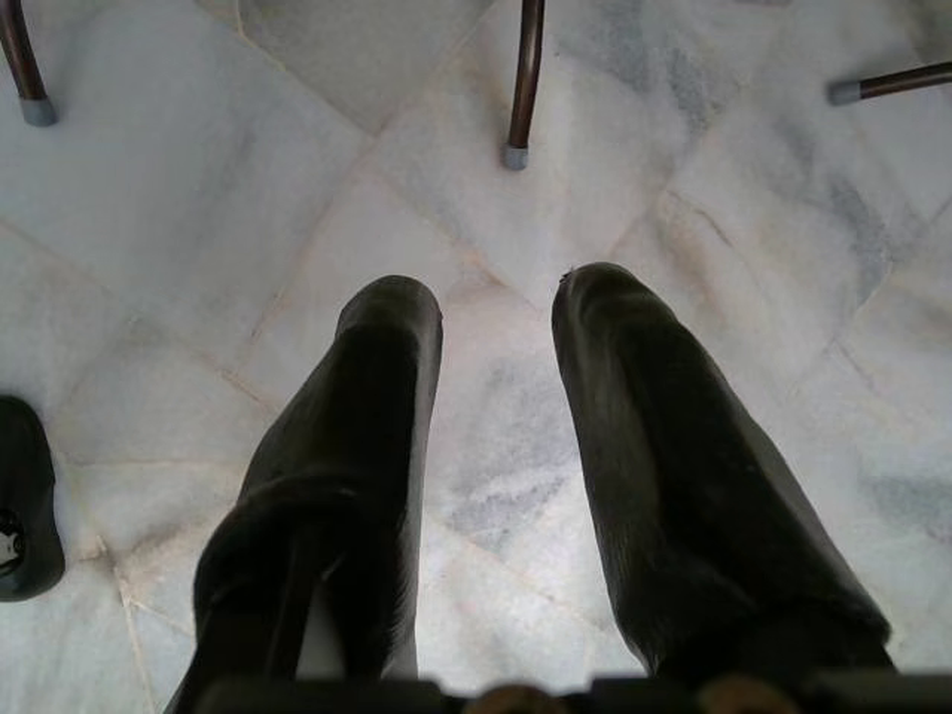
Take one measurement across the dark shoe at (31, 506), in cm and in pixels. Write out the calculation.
Actual size ~ 18.0 cm
Endpoints: (31, 409), (31, 595)
Apparent size = 595 - 409 = 186 px
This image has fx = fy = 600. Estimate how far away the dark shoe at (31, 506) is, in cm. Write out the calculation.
Distance = focal length * actual size / apparent size = 600 * 18.0 / 186 = 58.1 cm
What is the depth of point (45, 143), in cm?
58.6
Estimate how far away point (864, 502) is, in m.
0.728
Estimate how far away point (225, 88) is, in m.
0.611
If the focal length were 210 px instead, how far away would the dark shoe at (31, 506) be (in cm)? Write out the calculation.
Distance = focal length * actual size / apparent size = 210 * 18.0 / 186 = 20.3 cm
